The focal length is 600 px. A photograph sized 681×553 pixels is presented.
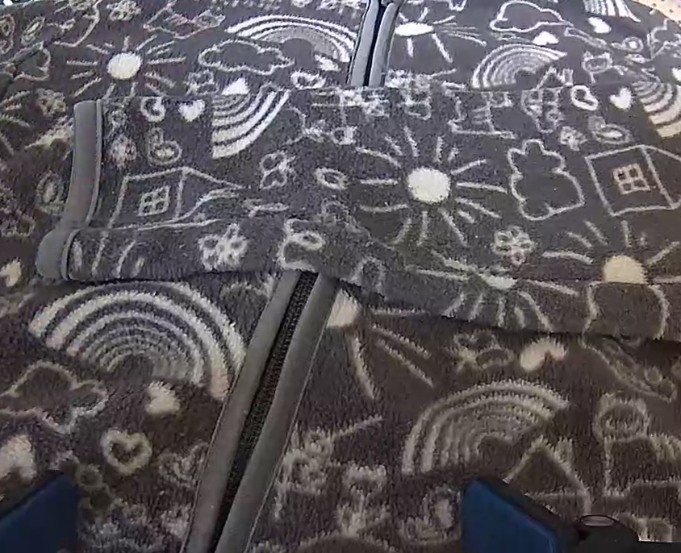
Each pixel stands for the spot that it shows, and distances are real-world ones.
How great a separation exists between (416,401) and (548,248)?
0.071 metres

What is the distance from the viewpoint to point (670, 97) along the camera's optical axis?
0.747 feet

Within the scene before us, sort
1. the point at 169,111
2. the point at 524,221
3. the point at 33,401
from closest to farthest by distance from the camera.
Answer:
the point at 33,401
the point at 524,221
the point at 169,111

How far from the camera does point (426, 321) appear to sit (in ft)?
0.564

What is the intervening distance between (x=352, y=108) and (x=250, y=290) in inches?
3.89

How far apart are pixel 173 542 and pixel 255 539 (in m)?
0.020

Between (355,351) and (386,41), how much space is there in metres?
0.174

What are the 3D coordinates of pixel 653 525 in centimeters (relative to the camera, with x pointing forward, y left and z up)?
(13.3, -8.5, -6.2)

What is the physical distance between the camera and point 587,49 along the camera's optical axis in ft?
0.864

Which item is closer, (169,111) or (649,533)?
(649,533)

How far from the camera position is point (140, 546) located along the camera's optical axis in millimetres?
130

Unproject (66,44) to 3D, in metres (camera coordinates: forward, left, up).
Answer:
(0.255, 0.128, 0.116)

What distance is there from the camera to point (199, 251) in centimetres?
17.5

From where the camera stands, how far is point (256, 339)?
0.534 feet

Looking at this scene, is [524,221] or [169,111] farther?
[169,111]

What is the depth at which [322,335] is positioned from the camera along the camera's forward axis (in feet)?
0.543

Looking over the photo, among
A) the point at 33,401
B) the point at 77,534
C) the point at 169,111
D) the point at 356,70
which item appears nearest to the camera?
the point at 77,534

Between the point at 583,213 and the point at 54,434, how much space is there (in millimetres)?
182

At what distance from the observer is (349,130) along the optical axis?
227 millimetres

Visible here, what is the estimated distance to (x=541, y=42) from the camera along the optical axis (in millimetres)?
276

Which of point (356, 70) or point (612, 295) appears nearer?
point (612, 295)

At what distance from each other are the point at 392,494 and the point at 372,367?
0.035 metres

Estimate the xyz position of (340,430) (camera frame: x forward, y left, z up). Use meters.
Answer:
(0.153, 0.000, -0.040)
